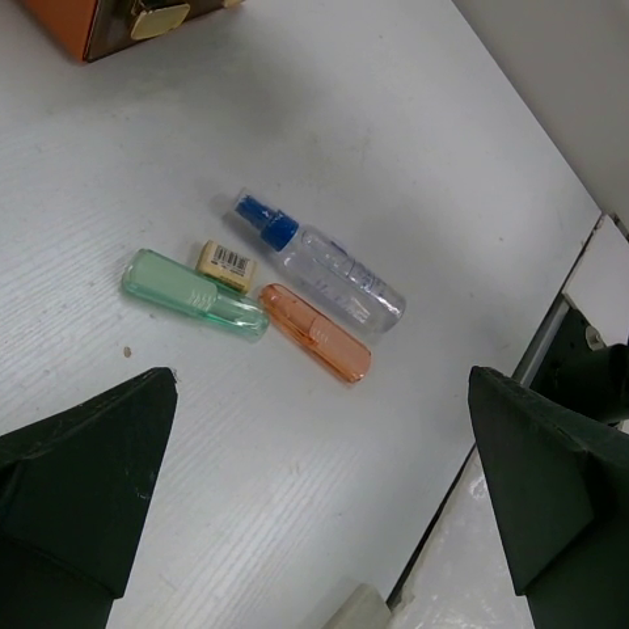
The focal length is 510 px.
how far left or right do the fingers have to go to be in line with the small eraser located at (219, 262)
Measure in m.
left: 0.063
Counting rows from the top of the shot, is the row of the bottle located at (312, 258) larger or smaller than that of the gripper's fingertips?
smaller
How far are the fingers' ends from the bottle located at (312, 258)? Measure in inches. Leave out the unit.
7.2
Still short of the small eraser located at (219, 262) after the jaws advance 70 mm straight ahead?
yes
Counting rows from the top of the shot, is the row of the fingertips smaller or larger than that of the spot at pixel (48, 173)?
larger
